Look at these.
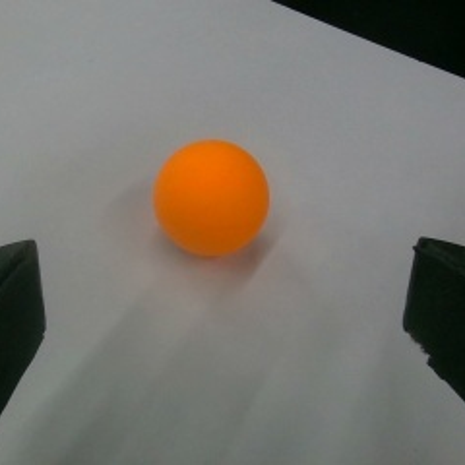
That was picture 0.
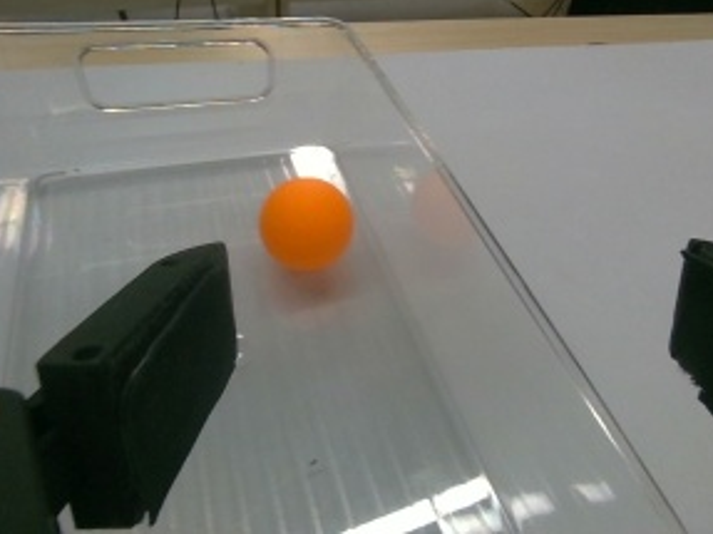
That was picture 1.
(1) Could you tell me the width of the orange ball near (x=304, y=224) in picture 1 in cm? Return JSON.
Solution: {"result_cm": 4.0}
